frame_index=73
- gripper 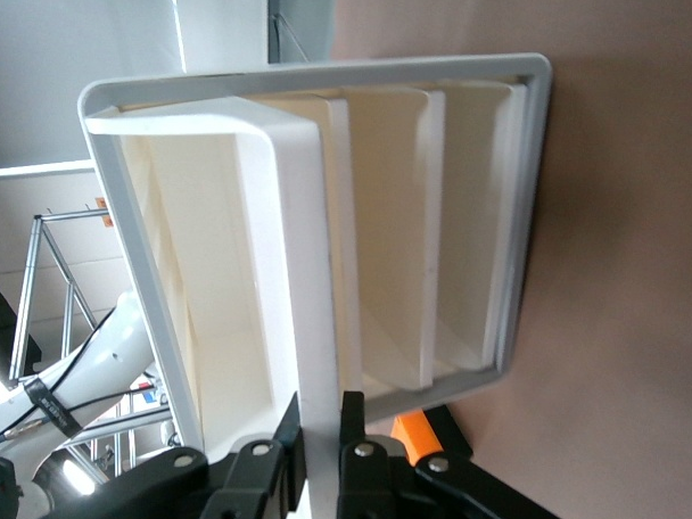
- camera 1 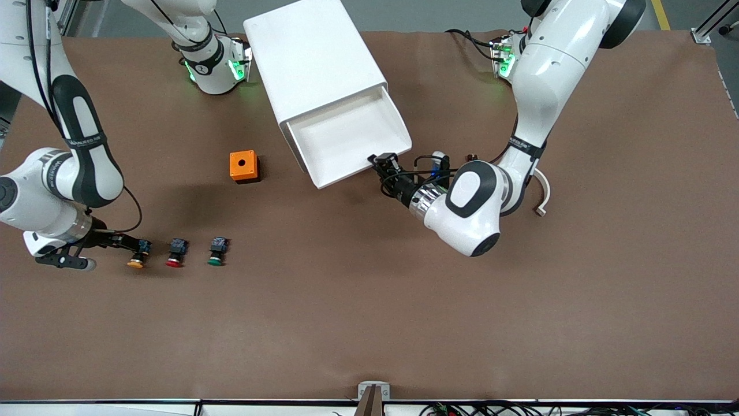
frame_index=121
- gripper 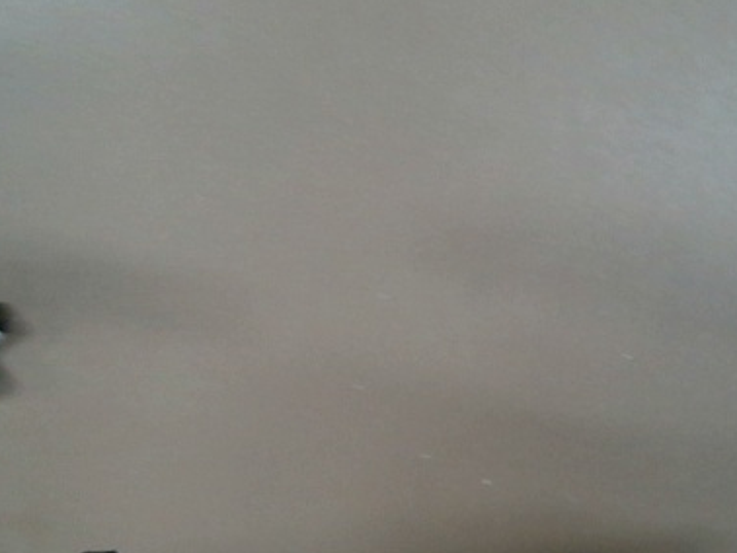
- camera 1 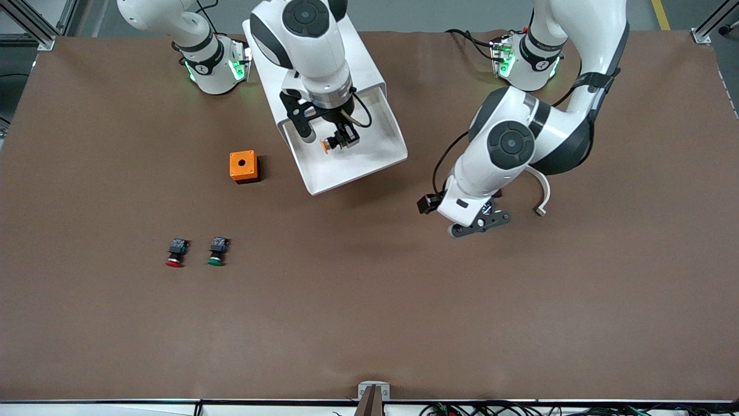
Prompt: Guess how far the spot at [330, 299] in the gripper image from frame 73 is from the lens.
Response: Around 0.126 metres

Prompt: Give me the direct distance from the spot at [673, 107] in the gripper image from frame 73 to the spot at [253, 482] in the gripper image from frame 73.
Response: Around 0.275 metres

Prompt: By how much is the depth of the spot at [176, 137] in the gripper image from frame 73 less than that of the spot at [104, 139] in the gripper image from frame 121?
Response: 0.053 metres

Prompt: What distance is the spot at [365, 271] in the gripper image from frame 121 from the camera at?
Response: Around 0.357 metres

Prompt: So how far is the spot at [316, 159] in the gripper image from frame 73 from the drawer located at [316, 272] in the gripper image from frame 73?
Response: Around 0.030 metres

